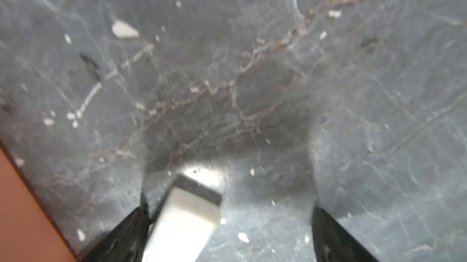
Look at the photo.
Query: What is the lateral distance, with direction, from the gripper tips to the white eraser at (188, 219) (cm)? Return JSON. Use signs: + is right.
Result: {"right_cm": -2.1}
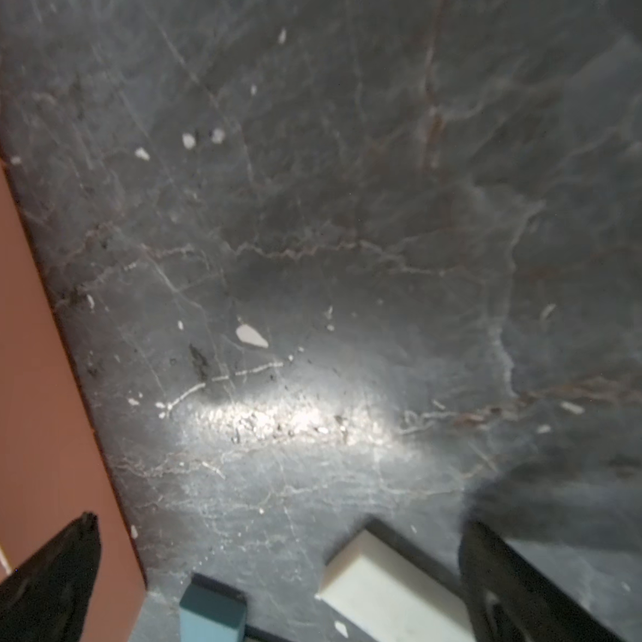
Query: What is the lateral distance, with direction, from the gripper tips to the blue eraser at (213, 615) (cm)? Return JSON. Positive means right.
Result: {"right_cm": -2.7}
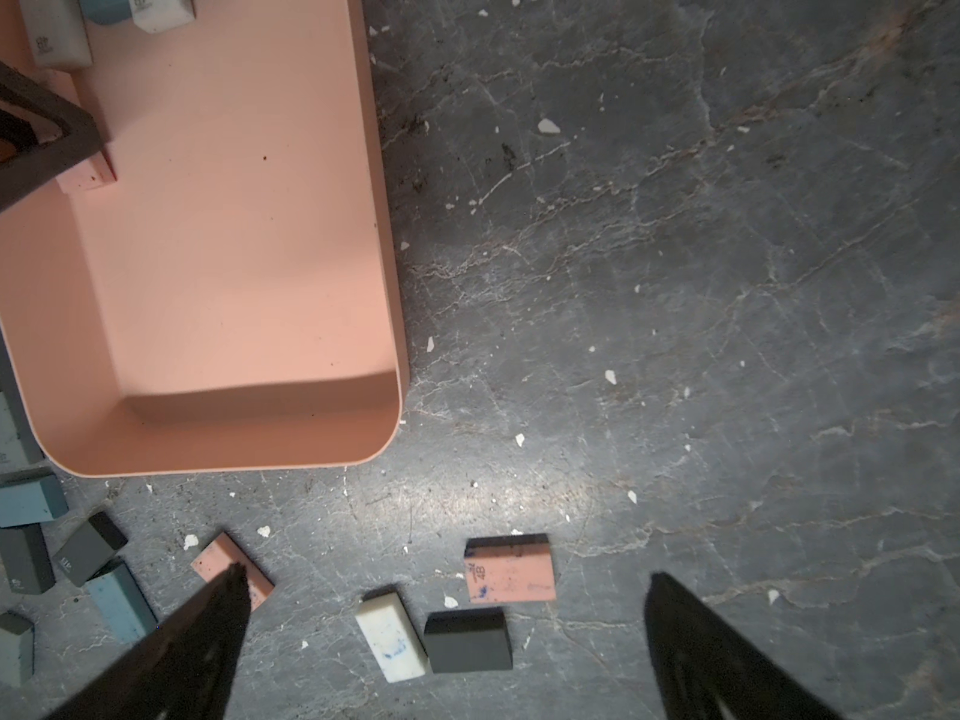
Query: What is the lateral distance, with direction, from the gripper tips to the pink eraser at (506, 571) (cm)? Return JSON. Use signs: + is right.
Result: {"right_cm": 2.6}
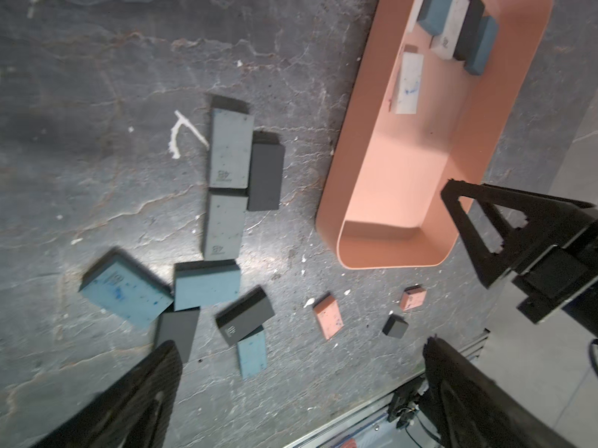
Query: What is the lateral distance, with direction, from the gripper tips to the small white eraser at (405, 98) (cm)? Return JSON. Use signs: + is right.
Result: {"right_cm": 8.7}
